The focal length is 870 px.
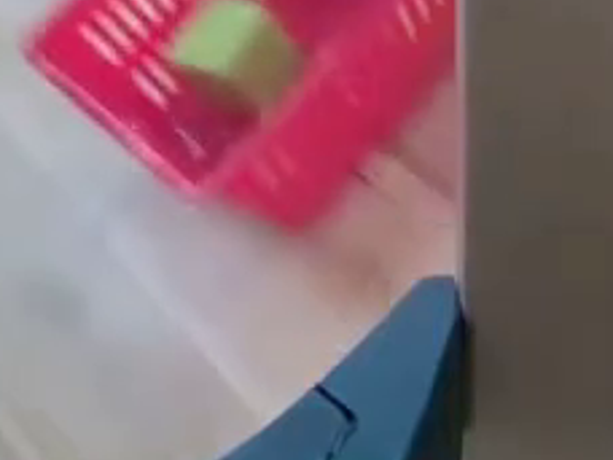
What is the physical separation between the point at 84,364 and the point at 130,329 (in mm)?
19

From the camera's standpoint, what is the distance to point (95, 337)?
31.7 centimetres

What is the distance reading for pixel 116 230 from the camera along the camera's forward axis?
1.097 feet

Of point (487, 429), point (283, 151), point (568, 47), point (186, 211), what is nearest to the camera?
point (568, 47)

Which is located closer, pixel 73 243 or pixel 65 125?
pixel 73 243

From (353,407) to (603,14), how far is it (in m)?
0.039

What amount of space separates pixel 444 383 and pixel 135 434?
22.3 centimetres

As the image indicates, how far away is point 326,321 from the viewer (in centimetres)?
27.9

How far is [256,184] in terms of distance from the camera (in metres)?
0.271

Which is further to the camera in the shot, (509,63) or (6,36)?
(6,36)

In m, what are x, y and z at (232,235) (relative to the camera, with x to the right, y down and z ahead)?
(-0.023, 0.001, 0.311)

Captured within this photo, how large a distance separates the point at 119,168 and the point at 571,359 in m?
0.278

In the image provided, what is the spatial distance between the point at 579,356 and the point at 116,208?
10.55 inches

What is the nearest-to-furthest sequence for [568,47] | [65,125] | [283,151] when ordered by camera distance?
1. [568,47]
2. [283,151]
3. [65,125]

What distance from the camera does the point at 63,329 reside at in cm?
32.5

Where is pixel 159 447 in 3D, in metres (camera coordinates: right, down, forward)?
(-0.042, 0.066, 0.286)

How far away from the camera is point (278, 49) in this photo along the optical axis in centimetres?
31.2

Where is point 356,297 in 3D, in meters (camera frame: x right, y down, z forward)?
(0.017, 0.021, 0.278)

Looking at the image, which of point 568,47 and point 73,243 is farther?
point 73,243

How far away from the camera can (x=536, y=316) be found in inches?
3.47

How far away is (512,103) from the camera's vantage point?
7.7 cm

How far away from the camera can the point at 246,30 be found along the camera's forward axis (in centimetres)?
30.6

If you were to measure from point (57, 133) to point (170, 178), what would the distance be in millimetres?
133
